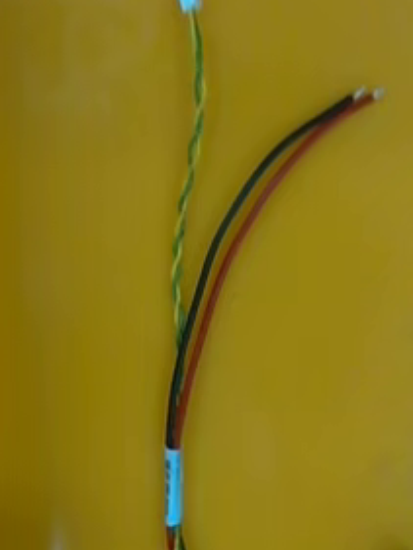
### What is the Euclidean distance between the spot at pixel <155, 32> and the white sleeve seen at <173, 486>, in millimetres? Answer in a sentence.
I get 113 mm.

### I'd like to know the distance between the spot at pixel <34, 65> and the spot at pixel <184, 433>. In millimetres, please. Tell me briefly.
Roughly 98 mm in a straight line.

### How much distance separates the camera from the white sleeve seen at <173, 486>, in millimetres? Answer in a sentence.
I'd estimate 204 mm.

